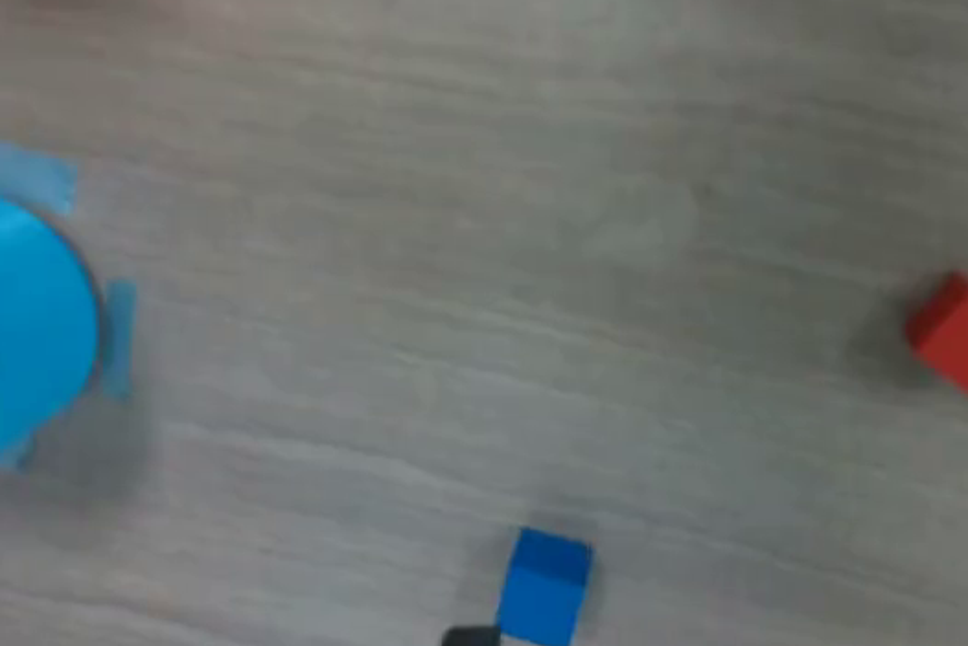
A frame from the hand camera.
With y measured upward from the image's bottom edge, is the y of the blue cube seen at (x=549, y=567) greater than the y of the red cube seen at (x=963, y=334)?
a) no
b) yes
a)
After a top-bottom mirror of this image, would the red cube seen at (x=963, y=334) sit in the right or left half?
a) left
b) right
b)
